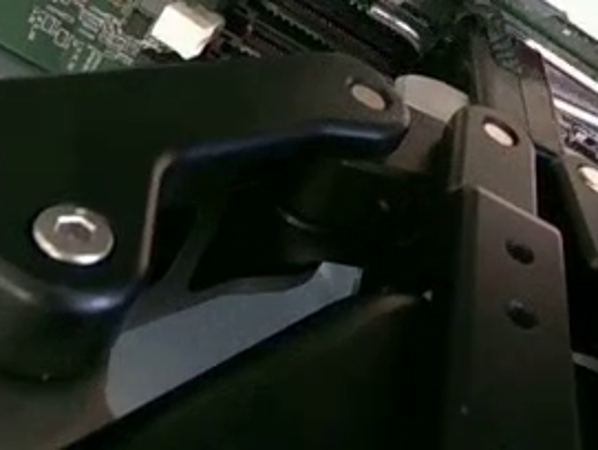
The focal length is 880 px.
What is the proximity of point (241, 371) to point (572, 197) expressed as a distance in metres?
0.058

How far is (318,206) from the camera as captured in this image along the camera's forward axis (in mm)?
109

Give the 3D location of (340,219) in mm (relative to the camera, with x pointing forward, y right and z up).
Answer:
(110, 5, 1)

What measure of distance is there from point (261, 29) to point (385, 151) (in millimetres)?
55

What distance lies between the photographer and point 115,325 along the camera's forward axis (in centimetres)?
7.6

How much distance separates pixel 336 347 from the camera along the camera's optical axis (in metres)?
0.081

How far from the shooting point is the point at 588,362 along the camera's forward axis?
0.303ft

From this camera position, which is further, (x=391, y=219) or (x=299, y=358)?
(x=391, y=219)

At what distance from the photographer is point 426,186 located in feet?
0.362

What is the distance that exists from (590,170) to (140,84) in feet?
0.212

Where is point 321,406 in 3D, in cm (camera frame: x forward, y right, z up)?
(7.5, 0.2, -1.5)

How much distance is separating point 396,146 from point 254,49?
5.7 centimetres

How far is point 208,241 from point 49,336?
0.105ft

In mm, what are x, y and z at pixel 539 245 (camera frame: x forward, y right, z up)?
(94, 26, -2)

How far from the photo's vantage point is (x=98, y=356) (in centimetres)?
7.8

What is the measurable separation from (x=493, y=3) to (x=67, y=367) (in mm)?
101

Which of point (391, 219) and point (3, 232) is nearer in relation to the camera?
point (3, 232)

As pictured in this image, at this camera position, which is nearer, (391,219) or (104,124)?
(104,124)

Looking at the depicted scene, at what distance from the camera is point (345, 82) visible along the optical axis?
11.2 centimetres

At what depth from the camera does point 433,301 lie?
8.8 centimetres

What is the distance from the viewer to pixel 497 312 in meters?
0.081
